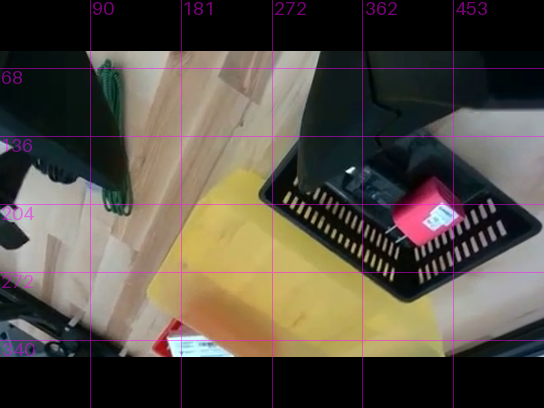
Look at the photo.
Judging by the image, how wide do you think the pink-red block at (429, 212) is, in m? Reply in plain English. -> It measures about 0.047 m.
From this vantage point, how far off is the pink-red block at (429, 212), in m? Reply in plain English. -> It's about 0.261 m away.
